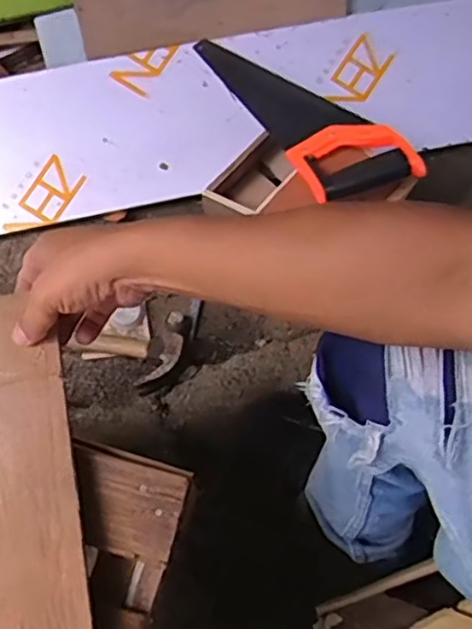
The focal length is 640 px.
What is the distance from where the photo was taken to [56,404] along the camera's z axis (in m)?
0.474

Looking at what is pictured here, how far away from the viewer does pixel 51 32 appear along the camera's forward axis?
0.996 m

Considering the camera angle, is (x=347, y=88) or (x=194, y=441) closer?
(x=194, y=441)

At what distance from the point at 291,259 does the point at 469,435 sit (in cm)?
17.1

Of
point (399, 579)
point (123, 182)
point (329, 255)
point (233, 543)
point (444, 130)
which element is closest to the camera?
point (329, 255)

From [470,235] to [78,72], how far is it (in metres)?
0.820

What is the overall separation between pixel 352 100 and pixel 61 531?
0.872 meters

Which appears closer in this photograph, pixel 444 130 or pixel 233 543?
pixel 233 543

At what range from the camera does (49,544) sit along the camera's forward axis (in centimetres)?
44.1

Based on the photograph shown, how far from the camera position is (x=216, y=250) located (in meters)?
0.403

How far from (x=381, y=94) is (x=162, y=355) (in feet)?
1.885

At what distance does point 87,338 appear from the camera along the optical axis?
0.506 metres

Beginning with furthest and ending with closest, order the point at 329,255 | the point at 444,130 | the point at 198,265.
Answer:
1. the point at 444,130
2. the point at 198,265
3. the point at 329,255

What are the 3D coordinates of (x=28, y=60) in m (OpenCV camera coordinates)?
(-0.341, -0.418, 1.036)

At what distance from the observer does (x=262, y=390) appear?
0.924m

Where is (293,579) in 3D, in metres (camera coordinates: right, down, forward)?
(0.075, 0.352, 0.863)

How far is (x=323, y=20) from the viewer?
3.489 ft

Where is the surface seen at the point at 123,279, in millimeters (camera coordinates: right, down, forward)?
(-77, -24, 434)

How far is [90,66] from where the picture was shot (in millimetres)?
999

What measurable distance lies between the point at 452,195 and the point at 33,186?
68.4cm

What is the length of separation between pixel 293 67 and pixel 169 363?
0.529 m

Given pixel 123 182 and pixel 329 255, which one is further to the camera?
pixel 123 182

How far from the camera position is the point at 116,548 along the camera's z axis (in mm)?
466
